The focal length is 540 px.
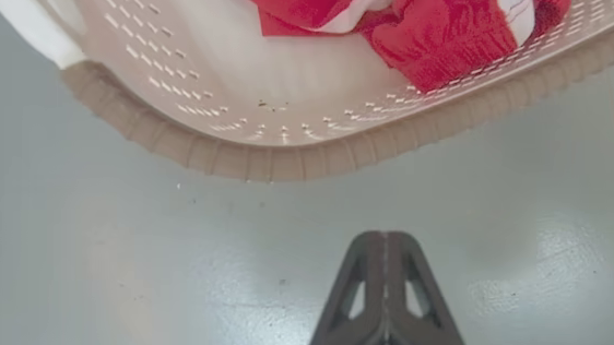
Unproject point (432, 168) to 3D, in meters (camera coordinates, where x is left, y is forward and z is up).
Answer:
(-0.075, 0.316, 0.002)

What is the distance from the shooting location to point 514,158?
319 millimetres

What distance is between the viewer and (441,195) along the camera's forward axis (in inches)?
12.50

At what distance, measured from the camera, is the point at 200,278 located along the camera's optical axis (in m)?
0.314

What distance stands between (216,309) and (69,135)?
12.4 cm

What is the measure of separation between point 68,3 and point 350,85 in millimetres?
137

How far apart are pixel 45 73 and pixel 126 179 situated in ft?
0.228

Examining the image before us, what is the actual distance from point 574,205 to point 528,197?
1.28 inches

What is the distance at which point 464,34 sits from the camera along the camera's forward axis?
208mm

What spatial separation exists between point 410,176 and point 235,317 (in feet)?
0.429

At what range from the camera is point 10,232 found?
0.312 m

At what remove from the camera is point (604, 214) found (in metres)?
0.323

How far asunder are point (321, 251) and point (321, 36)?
4.76 inches

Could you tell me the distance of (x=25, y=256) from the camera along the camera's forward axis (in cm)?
31.2

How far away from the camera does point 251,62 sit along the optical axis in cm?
29.2

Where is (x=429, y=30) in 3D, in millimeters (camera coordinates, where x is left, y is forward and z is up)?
(-49, 213, 57)

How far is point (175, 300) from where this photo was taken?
314 mm

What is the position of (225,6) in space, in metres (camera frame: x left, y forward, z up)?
(0.041, 0.295, 0.086)
